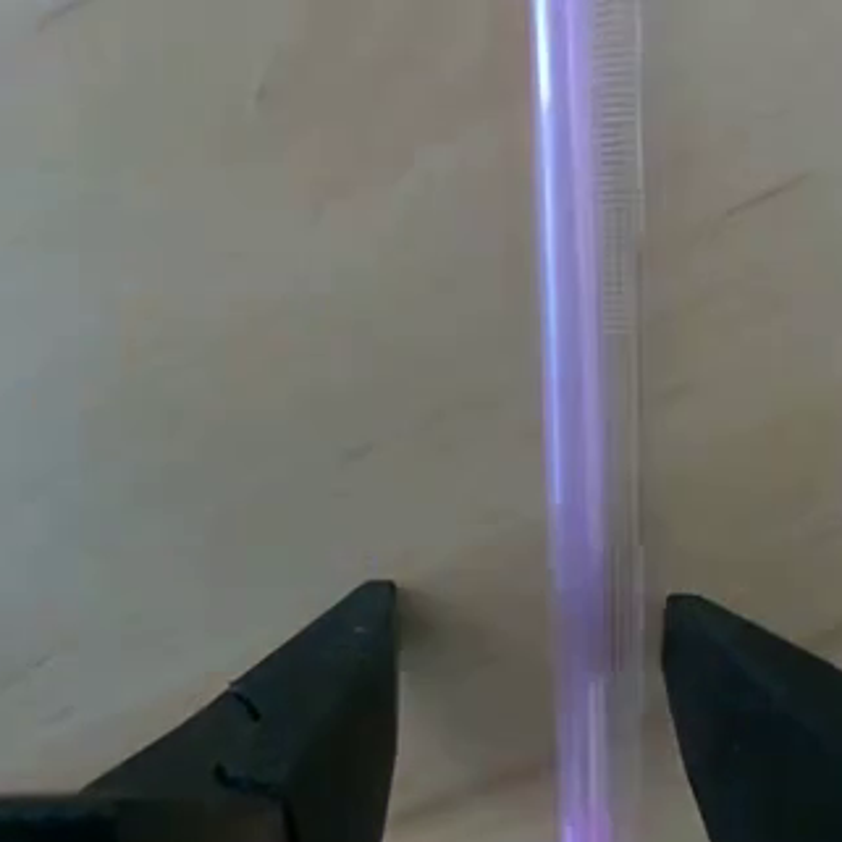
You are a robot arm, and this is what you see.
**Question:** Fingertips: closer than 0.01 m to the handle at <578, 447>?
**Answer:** No.

